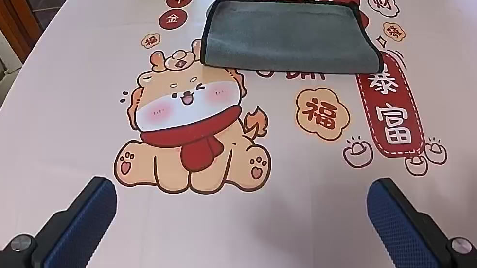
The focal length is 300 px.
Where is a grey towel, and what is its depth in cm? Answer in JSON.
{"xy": [286, 37], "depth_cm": 50.3}
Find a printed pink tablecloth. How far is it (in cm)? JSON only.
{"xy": [70, 106], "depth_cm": 44.4}
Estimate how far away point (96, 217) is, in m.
0.093
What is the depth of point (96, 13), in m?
0.596
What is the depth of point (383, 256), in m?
0.297
